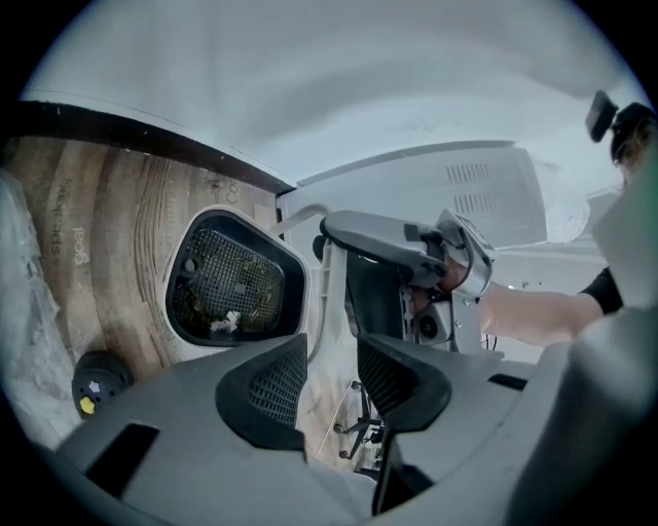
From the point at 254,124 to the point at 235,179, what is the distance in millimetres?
192

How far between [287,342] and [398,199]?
397mm

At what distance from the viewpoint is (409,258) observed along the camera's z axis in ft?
0.378

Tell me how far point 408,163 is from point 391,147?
62mm

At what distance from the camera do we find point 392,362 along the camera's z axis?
6.2cm

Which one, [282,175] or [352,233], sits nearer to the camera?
[352,233]

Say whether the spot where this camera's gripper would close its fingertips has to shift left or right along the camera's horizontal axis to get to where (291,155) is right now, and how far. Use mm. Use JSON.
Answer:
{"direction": "left", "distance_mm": 104}

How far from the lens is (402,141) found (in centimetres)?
30.3

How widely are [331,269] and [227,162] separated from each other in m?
0.382

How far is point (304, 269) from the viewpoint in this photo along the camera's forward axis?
335 mm

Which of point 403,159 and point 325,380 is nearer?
point 403,159

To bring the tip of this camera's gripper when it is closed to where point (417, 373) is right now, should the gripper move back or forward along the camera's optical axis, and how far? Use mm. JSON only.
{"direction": "back", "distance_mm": 61}

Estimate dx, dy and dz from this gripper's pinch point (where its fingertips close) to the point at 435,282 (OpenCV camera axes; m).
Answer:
(0.091, -0.034, 0.019)

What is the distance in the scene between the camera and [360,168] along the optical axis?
38.6 centimetres

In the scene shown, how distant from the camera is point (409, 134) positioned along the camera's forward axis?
0.276 metres

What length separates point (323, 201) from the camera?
1.454 ft

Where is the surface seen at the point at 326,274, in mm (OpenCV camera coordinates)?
(-3, 10, 118)

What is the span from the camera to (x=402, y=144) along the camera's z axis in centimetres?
31.5

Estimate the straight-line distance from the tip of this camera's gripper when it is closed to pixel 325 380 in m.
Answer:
0.818

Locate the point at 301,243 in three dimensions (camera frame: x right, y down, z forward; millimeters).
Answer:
(-91, -56, 490)

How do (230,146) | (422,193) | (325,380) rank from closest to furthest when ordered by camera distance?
(230,146) < (422,193) < (325,380)

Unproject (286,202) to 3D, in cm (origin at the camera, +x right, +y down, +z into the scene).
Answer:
(-14.7, -19.8, 49.4)

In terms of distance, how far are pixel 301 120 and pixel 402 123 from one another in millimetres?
210

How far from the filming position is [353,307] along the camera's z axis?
0.420 ft

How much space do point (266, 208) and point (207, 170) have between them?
21.3 centimetres

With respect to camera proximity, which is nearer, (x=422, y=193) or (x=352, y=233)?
(x=352, y=233)

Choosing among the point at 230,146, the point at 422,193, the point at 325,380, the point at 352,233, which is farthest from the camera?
the point at 325,380
